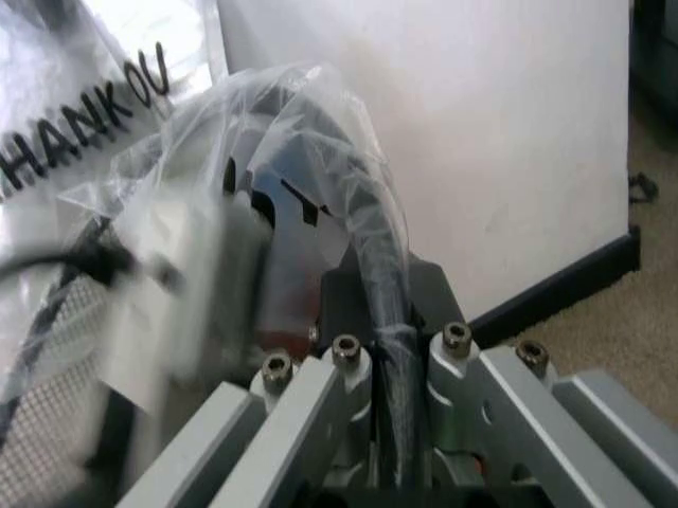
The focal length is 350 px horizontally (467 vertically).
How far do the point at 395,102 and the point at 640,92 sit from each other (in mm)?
620

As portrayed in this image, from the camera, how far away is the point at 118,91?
12.43 inches

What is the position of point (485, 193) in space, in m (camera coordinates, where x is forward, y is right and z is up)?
(0.422, 0.187, 0.060)

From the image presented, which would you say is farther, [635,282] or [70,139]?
[635,282]

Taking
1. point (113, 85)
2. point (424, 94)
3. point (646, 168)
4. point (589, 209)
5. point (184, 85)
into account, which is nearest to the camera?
point (184, 85)

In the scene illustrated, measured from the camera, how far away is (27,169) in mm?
291

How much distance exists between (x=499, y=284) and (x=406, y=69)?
0.869ft

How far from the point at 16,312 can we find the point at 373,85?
37.8cm

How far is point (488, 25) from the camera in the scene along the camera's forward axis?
0.35 metres

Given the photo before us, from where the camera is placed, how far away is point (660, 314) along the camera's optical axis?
436 millimetres

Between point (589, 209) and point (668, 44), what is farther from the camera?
point (668, 44)

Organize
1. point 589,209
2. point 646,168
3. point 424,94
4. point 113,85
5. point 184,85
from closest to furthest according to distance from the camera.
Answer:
point 184,85, point 113,85, point 424,94, point 589,209, point 646,168

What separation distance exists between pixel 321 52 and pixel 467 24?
0.497 ft

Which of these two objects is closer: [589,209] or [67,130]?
[67,130]

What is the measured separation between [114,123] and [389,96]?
0.27 meters

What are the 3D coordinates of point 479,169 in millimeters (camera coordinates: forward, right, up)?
(409, 174, 79)

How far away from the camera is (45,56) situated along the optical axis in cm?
29.0

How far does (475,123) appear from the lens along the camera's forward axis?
1.271 ft

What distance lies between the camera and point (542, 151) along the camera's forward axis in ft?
1.34

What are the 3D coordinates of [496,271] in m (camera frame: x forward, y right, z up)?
(0.470, 0.223, -0.014)

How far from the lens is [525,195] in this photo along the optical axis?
0.43 meters

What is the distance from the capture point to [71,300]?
183 millimetres

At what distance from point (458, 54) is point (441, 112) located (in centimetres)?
4.6
